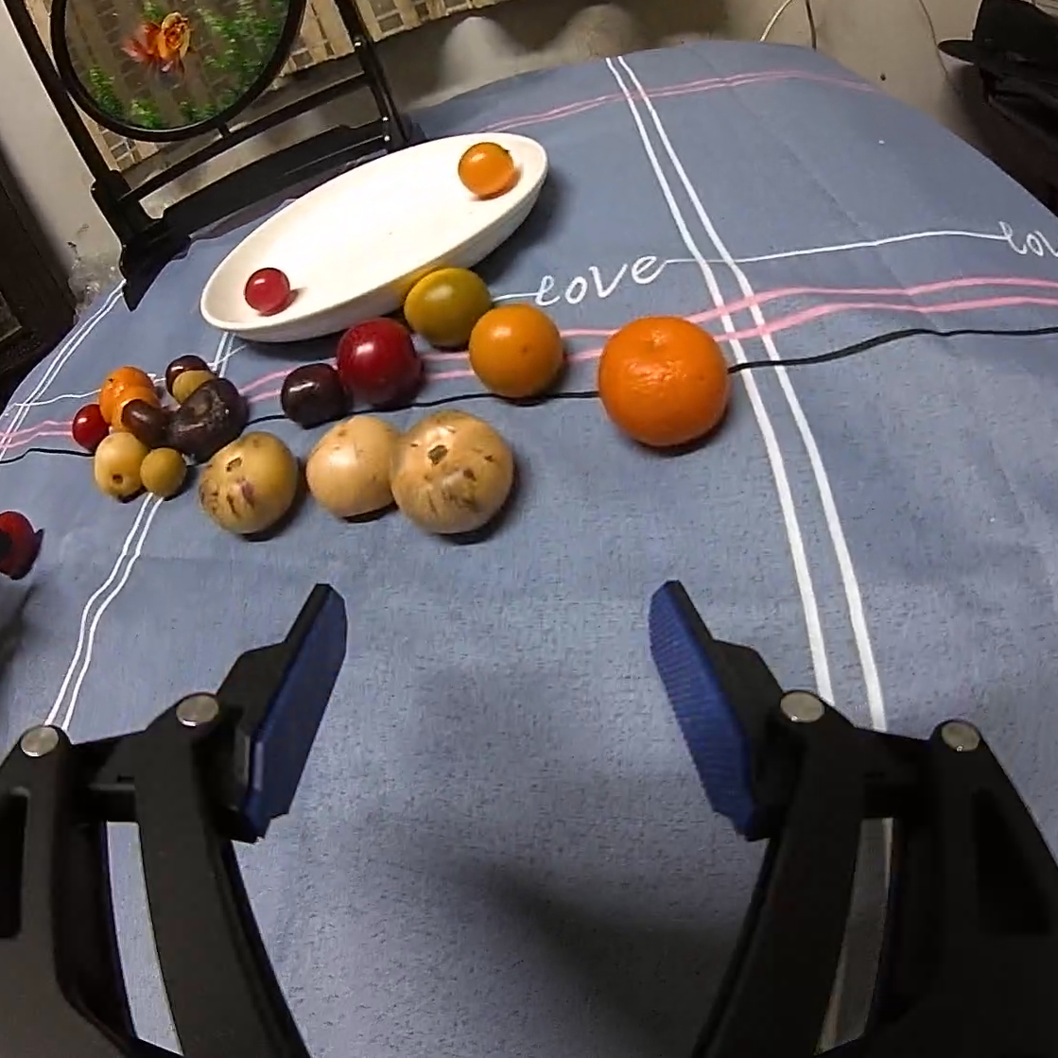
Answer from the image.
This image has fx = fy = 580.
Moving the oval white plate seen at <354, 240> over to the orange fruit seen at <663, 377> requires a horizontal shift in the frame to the right.
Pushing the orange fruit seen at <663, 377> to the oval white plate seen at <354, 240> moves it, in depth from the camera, farther
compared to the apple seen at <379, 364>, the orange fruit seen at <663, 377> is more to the right in this shot.
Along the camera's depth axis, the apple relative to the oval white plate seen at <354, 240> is closer.
